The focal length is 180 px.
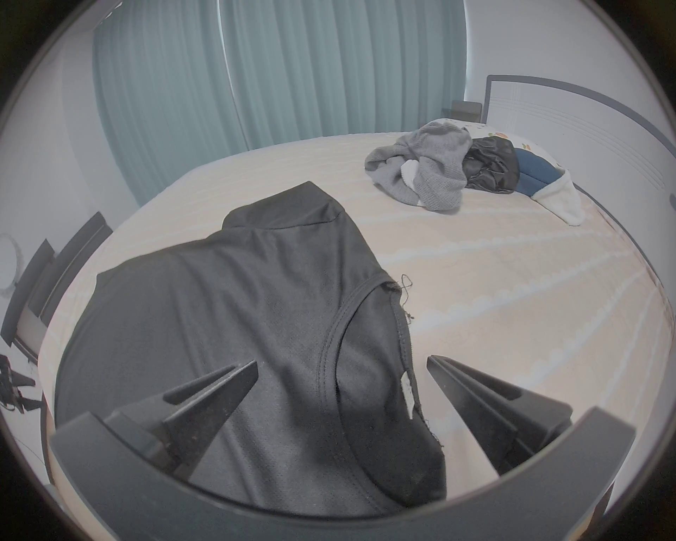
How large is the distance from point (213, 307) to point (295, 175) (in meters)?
0.372

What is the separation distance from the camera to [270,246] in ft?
0.688

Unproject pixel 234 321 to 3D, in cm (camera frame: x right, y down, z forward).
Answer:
(-9.2, 4.5, 14.8)

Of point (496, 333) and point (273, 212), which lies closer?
point (496, 333)

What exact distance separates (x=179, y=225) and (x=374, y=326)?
1.474 ft

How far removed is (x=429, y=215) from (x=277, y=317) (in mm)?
237

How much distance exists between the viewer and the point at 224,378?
0.064m

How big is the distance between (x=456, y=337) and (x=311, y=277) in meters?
0.137

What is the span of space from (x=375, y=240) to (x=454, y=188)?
0.149m

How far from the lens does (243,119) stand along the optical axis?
1031 mm

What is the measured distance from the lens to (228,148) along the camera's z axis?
46.21 inches

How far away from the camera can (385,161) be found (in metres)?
0.350

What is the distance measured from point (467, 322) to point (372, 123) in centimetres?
149.2

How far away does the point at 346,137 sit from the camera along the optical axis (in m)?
0.806

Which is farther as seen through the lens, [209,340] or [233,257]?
[233,257]

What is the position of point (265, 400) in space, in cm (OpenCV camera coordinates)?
(-5.0, 8.9, 10.5)

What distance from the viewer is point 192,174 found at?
32.19 inches

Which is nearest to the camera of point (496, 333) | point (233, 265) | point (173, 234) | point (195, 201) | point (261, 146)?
point (496, 333)

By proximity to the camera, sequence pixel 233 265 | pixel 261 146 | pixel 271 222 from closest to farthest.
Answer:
pixel 233 265 → pixel 271 222 → pixel 261 146

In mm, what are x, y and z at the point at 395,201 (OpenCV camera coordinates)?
(92, -110, 272)

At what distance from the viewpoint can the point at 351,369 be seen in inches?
4.45

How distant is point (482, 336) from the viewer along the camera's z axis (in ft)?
0.397

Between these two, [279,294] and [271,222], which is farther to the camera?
[271,222]
